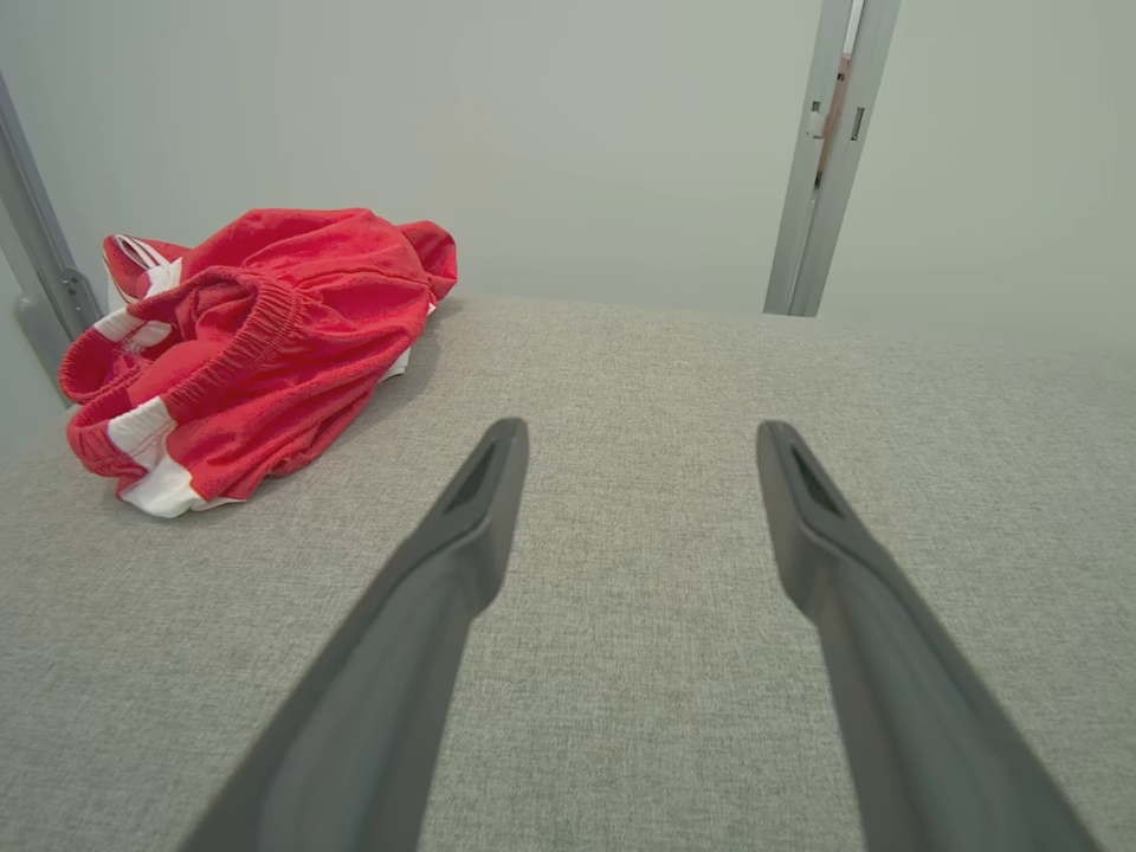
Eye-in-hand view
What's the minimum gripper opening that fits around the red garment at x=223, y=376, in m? 0.186 meters.
